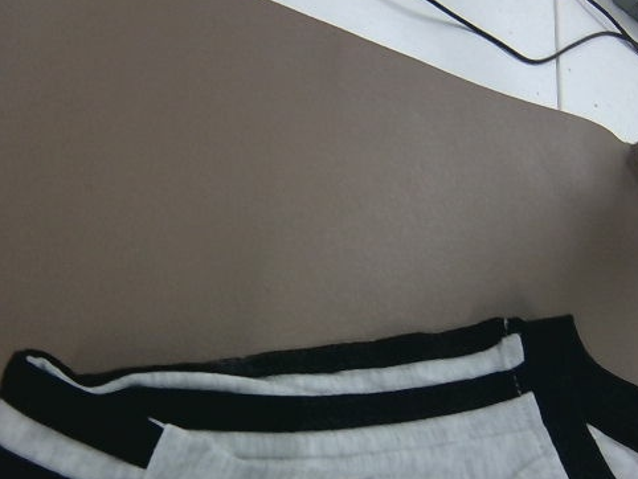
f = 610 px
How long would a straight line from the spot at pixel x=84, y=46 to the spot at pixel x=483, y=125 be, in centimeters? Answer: 17.6 centimeters
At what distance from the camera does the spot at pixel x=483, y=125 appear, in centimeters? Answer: 29.1 centimeters
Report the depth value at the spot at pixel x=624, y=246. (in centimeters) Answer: 28.9 centimeters
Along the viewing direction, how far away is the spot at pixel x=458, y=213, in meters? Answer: 0.264 meters
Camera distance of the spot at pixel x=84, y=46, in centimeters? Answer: 23.8 centimeters
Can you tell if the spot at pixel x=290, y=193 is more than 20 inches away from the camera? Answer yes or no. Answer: no
